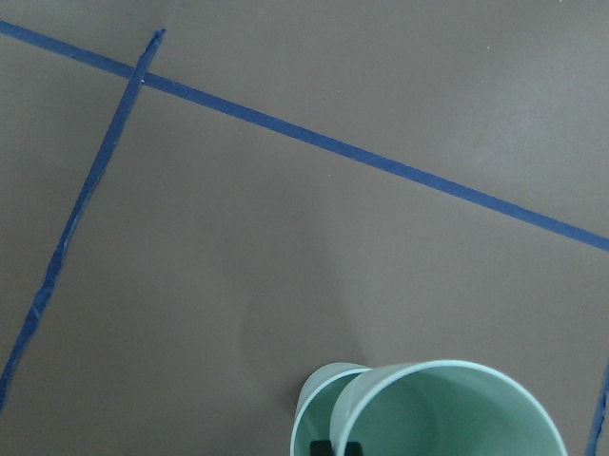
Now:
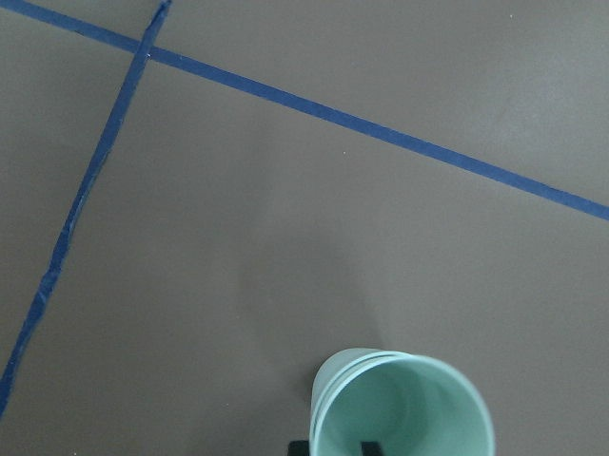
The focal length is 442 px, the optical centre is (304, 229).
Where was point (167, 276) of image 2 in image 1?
[158, 293]
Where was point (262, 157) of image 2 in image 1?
[250, 179]
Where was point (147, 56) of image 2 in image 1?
[141, 82]
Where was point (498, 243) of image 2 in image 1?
[475, 262]
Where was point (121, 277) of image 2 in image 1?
[113, 294]
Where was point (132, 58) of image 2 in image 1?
[127, 83]
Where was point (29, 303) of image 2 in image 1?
[23, 319]
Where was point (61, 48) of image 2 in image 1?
[58, 74]
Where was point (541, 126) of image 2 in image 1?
[516, 151]
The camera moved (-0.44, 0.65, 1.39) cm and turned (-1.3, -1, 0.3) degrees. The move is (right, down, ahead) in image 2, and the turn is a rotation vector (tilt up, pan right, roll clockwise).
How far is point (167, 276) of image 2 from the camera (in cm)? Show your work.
Match in image 1: (158, 293)
Lens distortion: small
With the camera's turn undone = (158, 293) rotated by (1.3, 1, -0.3) degrees = (167, 283)
Shift in y = 283 - 276 = 7 px, too small to triangulate
Depth ≈ 29.6 cm
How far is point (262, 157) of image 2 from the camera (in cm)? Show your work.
Match in image 1: (250, 179)
Lens distortion: small
With the camera's turn undone = (250, 179) rotated by (1.3, 1, -0.3) degrees = (257, 169)
Shift in y = 169 - 157 = 12 px
Pixels from centre = 169 - 229 = -60 px
Depth = (focal length · move down - pixels from centre · move ahead) / shift = (442 · 0.65 - (-60) · 1.39) / 12 = (287.3 - (-83.4)) / 12 = 370.7 / 12 = 30.9 cm
